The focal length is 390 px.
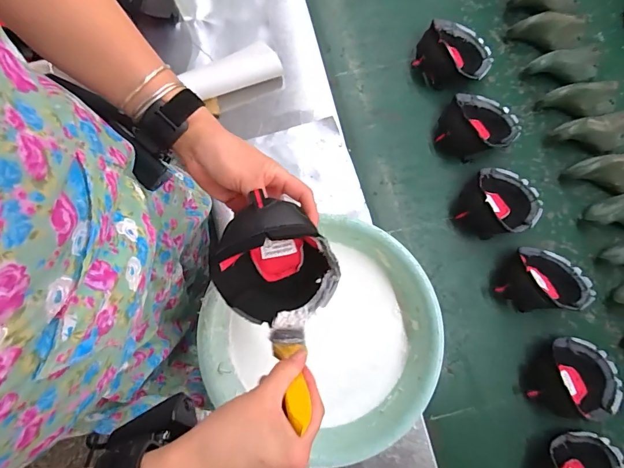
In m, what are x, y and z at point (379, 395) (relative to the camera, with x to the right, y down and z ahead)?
(0.094, 0.223, 0.539)

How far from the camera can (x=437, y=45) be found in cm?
65.4

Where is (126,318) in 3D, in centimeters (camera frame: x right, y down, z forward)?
(-13.9, 6.3, 29.1)

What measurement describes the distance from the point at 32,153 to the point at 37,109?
2.8cm

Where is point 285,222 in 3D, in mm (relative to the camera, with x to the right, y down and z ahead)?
(-23, -10, 346)

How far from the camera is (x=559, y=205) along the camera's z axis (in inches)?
26.65

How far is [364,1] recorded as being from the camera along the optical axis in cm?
73.9

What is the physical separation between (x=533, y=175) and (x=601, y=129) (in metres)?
0.130

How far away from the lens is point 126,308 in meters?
0.288

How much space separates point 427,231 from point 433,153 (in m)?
0.139

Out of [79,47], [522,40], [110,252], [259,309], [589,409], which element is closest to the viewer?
[110,252]

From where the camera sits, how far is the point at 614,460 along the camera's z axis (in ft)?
1.910

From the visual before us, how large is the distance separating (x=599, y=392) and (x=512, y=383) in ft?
0.392

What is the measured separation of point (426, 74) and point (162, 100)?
500 mm

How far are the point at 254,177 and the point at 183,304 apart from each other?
0.897ft

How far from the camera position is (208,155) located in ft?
1.208

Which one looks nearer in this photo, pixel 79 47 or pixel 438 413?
pixel 79 47

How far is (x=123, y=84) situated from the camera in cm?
35.4

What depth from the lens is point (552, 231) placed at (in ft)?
2.208

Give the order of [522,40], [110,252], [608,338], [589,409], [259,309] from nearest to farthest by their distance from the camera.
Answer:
[110,252], [259,309], [589,409], [608,338], [522,40]

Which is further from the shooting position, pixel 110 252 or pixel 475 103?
pixel 475 103

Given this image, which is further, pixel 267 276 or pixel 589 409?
pixel 589 409

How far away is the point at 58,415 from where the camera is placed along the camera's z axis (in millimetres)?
243
